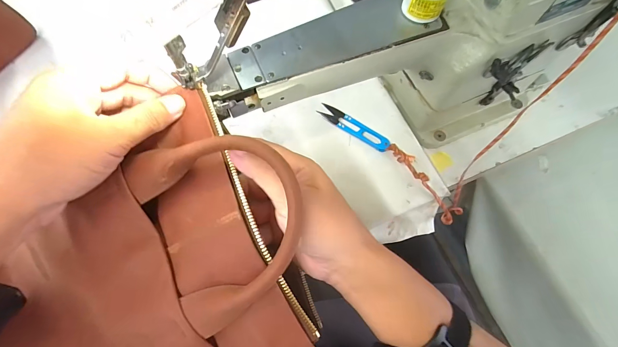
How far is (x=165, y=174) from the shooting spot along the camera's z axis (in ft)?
0.68

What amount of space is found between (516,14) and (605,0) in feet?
0.34

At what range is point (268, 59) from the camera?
26.1cm

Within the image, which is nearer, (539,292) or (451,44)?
(451,44)

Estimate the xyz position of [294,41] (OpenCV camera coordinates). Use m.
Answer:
(-0.012, -0.117, 0.267)

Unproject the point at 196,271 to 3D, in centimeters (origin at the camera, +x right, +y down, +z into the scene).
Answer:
(-7.9, 6.9, 21.2)

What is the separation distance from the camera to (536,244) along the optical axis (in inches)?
21.32

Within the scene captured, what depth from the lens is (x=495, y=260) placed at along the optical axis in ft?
2.12

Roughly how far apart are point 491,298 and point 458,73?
0.66 m

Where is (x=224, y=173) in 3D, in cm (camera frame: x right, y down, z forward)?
(-6.2, 0.0, 22.0)

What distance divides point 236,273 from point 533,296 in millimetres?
636

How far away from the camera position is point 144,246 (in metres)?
0.22

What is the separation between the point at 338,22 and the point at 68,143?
224 mm

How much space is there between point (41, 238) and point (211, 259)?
0.423 ft

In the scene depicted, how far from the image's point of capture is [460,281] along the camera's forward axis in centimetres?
91.2

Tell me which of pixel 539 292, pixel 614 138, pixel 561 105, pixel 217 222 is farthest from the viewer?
pixel 614 138

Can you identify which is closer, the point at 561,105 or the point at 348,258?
the point at 348,258

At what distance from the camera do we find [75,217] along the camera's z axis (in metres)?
0.22

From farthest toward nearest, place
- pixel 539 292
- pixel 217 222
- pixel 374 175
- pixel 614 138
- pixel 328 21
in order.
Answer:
pixel 614 138 > pixel 539 292 > pixel 374 175 > pixel 328 21 > pixel 217 222

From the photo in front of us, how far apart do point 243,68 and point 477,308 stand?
1018 millimetres

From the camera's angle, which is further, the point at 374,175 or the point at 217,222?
the point at 374,175

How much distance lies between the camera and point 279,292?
209mm

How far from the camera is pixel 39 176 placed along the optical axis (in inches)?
6.39
